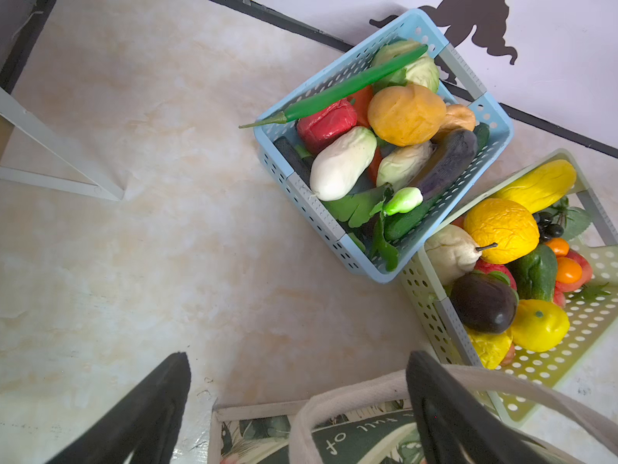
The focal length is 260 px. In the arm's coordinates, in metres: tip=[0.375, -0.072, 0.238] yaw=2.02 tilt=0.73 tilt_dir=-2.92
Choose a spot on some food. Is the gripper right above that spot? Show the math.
Food: pixel (499, 221)
Where the gripper would land: (255, 313)
Offset right in the image ~ 0.262 m
Offset up in the image ~ 0.095 m
Image right, in the arm's axes = (cos(yaw), sin(yaw)) = (cos(2.02), sin(2.02)) = (-0.434, 0.901)
Image up, in the arm's axes = (-sin(yaw), cos(yaw)) = (-0.901, -0.434)
Move = offset right * image right + offset up * image up = 0.262 * (-0.434, 0.901) + 0.095 * (-0.901, -0.434) = (-0.199, 0.195) m
New position = tip + move = (0.375, -0.072) + (-0.199, 0.195) = (0.176, 0.123) m
Distance to move = sqrt((-0.199)**2 + 0.195**2) = 0.279 m
Lined up (within 0.02 m)? 0.279 >= 0.02, so no
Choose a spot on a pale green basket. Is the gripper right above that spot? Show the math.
Pale green basket: pixel (545, 368)
Where the gripper would land: (255, 313)
Offset right in the image ~ 0.343 m
Offset up in the image ~ -0.061 m
Image right, in the arm's axes = (cos(yaw), sin(yaw)) = (cos(2.02), sin(2.02)) = (-0.434, 0.901)
Image up, in the arm's axes = (-sin(yaw), cos(yaw)) = (-0.901, -0.434)
Move = offset right * image right + offset up * image up = 0.343 * (-0.434, 0.901) + (-0.061) * (-0.901, -0.434) = (-0.094, 0.336) m
New position = tip + move = (0.375, -0.072) + (-0.094, 0.336) = (0.281, 0.264) m
Distance to move = sqrt((-0.094)**2 + 0.336**2) = 0.349 m
Lined up (within 0.02 m)? 0.349 >= 0.02, so no
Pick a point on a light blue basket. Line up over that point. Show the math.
Light blue basket: pixel (414, 26)
Where the gripper would land: (255, 313)
Offset right in the image ~ 0.199 m
Offset up in the image ~ 0.353 m
Image right, in the arm's axes = (cos(yaw), sin(yaw)) = (cos(2.02), sin(2.02)) = (-0.434, 0.901)
Image up, in the arm's axes = (-sin(yaw), cos(yaw)) = (-0.901, -0.434)
Move = offset right * image right + offset up * image up = 0.199 * (-0.434, 0.901) + 0.353 * (-0.901, -0.434) = (-0.404, 0.026) m
New position = tip + move = (0.375, -0.072) + (-0.404, 0.026) = (-0.029, -0.046) m
Distance to move = sqrt((-0.404)**2 + 0.026**2) = 0.405 m
Lined up before the move (within 0.02 m)? 0.405 >= 0.02, so no
